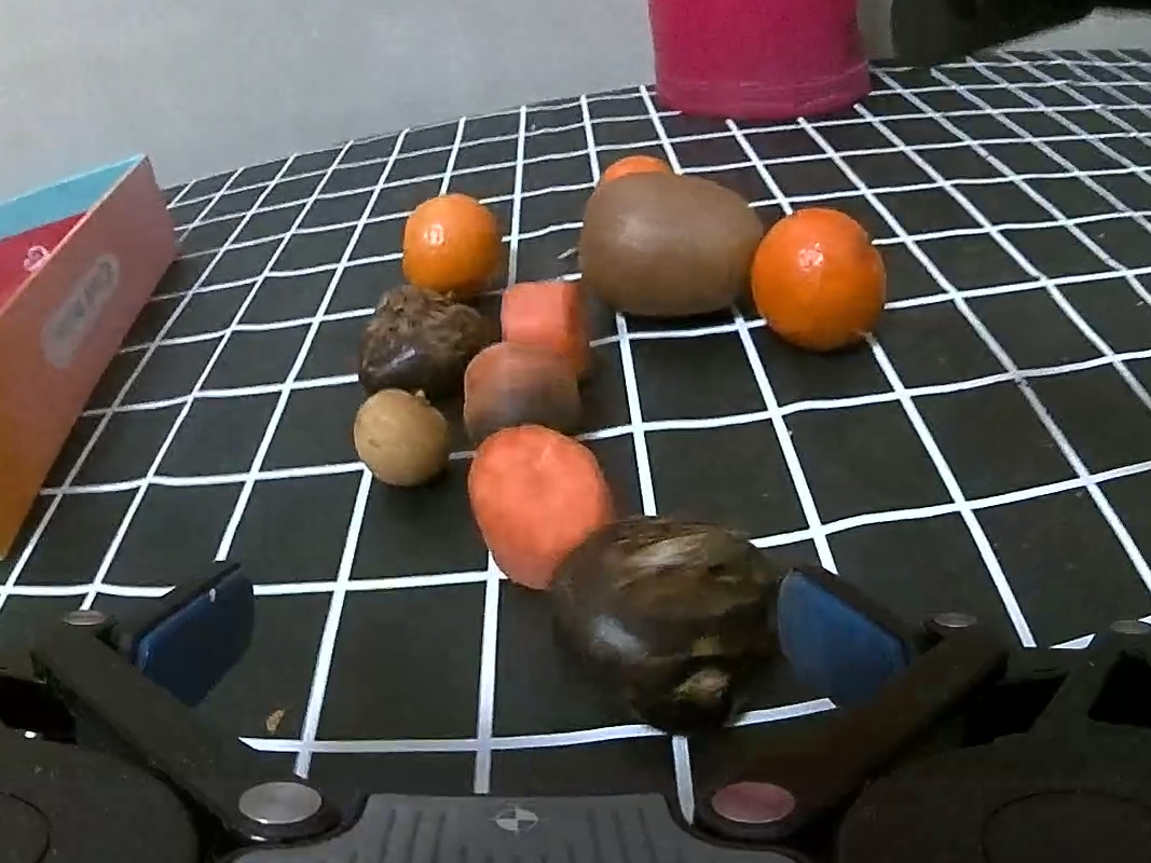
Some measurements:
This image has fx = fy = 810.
Operator: If the arm must stay on the far side of the dark wrinkled fruit near column 665, row 607 from the small tan nut near column 400, row 432, which side of the dark wrinkled fruit near column 665, row 607 should it be on, right or left?
Robot: right
Operator: Say someone nudges the small tan nut near column 400, row 432 straight away from the middle of the picture. Would it slide left or right?
Robot: left
Operator: Moving straight from the camera at a steady speed, which of the dark wrinkled fruit near column 665, row 607 or the small tan nut near column 400, row 432 would be reached later?
Robot: the small tan nut
Operator: Suppose the image is a map with north at the bottom. Is the dark wrinkled fruit near column 665, row 607 north of the small tan nut near column 400, row 432?
Robot: yes
Operator: If a depth image from this camera shows near things brighter, would the dark wrinkled fruit near column 665, row 607 appear darker than the small tan nut near column 400, row 432?
Robot: no
